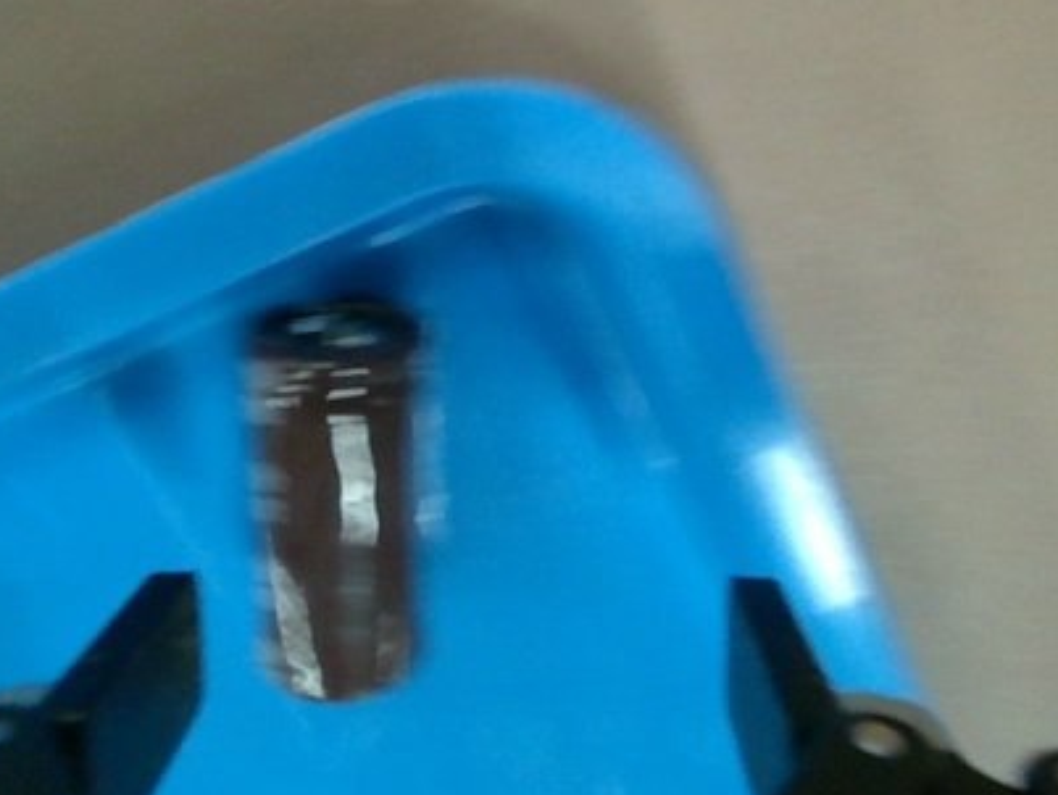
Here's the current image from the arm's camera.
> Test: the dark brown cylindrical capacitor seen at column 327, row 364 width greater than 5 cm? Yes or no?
no
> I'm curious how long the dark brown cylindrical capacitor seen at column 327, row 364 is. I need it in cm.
7 cm
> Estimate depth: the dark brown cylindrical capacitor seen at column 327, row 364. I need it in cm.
16 cm
